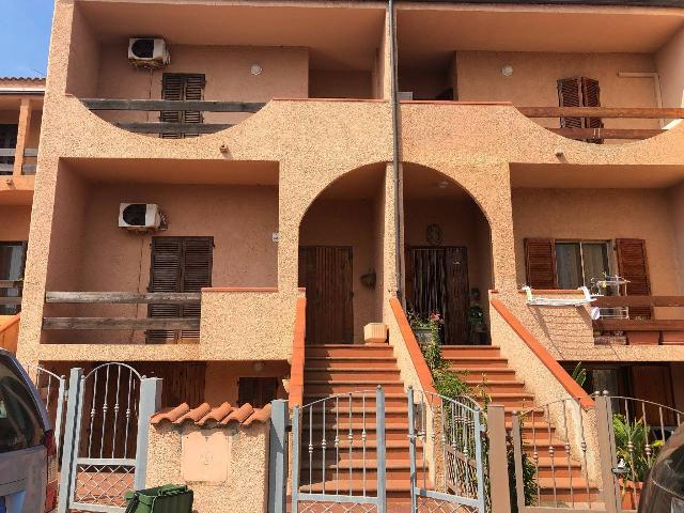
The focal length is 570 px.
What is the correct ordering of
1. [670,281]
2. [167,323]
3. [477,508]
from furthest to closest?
[670,281], [167,323], [477,508]

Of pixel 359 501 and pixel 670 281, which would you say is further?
pixel 670 281

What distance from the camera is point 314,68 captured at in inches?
576

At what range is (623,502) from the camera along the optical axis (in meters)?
6.61

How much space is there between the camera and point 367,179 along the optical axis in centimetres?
1246

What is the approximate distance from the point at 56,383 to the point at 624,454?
33.2ft

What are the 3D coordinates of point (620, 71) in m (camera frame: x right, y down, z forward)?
(7.01, -4.67, 14.27)

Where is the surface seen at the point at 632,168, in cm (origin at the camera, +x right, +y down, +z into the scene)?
(624, -190, 1220)

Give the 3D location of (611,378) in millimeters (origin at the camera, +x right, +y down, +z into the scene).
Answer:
(6179, 2802, 12977)

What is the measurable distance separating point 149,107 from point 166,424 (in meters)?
8.02

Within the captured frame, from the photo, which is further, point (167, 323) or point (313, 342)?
point (313, 342)

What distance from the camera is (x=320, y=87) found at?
577 inches

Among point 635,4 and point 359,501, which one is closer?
point 359,501

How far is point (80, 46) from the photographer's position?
41.4 feet

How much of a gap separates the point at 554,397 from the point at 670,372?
584 cm

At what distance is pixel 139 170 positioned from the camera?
12234mm

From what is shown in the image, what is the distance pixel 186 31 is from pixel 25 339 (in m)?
7.71

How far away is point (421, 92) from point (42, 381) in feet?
35.9

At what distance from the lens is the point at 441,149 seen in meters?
11.7

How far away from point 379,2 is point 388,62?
136cm

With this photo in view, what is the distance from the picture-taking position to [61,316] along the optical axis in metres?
11.5

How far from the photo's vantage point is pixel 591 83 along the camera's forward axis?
1408cm

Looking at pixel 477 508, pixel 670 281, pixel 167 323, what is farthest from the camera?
pixel 670 281
